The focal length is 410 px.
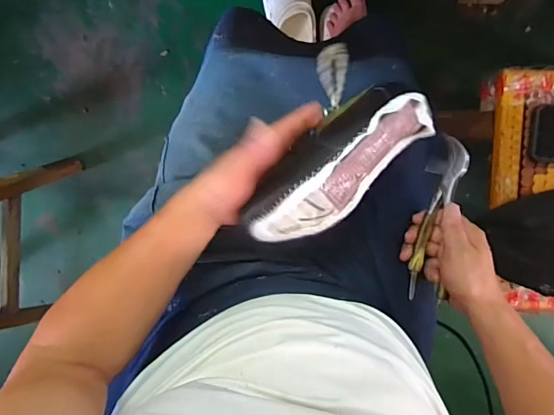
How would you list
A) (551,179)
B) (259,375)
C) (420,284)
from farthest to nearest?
1. (551,179)
2. (420,284)
3. (259,375)

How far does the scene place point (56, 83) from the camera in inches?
40.88

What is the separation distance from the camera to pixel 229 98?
53.6 cm

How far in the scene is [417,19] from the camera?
1.031 meters

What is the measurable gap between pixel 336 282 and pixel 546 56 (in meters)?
0.946

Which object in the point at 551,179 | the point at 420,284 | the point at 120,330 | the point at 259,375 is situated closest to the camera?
the point at 259,375

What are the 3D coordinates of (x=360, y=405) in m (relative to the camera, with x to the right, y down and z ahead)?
(0.065, 0.153, 0.321)

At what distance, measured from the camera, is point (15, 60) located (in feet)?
3.339

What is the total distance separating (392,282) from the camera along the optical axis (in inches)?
19.62

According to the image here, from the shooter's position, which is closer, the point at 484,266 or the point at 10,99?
the point at 484,266

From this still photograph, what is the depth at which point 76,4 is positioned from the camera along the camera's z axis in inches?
39.94

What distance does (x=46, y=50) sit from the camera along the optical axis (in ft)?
3.344

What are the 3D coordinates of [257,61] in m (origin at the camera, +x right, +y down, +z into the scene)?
(-0.025, -0.191, 0.544)

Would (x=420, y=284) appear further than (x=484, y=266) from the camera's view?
Yes

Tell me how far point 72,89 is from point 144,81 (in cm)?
18.7

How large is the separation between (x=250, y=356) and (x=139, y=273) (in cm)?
13.9

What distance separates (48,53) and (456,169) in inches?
39.40

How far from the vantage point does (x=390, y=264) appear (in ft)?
1.647

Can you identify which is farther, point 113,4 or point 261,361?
point 113,4

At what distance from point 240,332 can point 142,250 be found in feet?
0.416

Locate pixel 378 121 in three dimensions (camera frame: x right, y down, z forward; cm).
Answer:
(9.8, -8.3, 40.1)

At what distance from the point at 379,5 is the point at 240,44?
2.104ft

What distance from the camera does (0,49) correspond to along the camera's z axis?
1.006 meters
